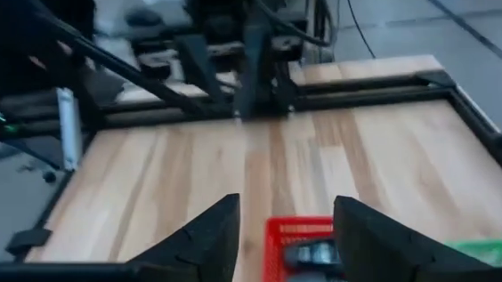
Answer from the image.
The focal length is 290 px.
Operator: Tell me the gap between the fingertips and the red basket located at (287,229). (Unit: mm) Tell me briefly.
Robot: Something like 269 mm.
Operator: Tell me the gap between the fingertips and the green basket located at (491,251). (Unit: mm) Tell me briefly.
Robot: Something like 313 mm.
